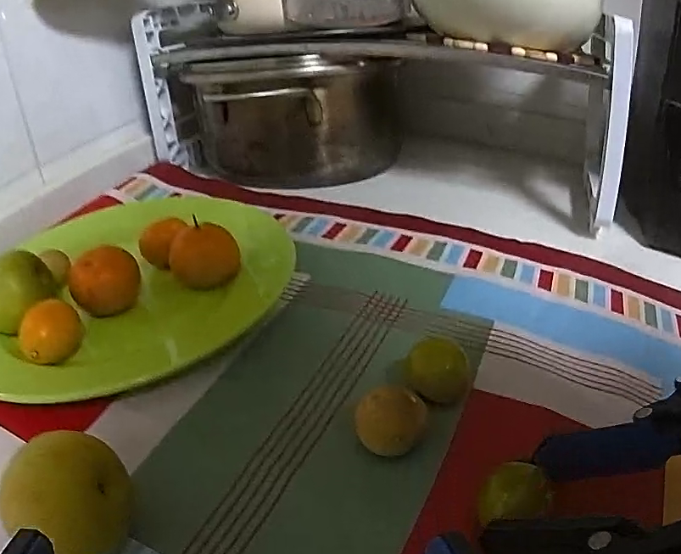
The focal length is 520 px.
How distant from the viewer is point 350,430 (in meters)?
0.21

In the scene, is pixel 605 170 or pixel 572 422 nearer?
pixel 572 422

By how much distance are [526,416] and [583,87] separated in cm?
43.3

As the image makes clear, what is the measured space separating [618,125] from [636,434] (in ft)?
0.79

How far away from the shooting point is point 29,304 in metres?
0.25

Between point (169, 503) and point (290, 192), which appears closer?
point (169, 503)

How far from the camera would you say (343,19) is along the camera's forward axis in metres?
0.37

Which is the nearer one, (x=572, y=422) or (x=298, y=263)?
(x=572, y=422)

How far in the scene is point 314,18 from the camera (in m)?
0.38

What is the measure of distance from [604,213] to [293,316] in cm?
24.5

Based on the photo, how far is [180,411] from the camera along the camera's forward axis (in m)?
0.22

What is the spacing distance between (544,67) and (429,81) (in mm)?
252

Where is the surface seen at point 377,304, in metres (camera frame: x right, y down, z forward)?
(0.021, 0.015, 0.289)

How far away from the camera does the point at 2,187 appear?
0.35m

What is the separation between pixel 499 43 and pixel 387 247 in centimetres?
17.6

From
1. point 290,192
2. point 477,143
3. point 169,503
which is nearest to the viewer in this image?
point 169,503

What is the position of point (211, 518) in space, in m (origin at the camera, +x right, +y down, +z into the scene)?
(-0.046, 0.088, 0.171)

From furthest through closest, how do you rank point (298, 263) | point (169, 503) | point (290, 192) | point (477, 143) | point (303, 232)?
point (477, 143)
point (290, 192)
point (303, 232)
point (298, 263)
point (169, 503)

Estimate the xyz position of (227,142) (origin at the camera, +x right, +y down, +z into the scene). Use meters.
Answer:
(-0.092, -0.119, 0.434)

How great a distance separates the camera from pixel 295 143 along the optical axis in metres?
0.42

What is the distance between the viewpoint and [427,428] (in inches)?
8.30

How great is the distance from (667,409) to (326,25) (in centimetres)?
34.7

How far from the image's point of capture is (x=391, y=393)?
0.20m
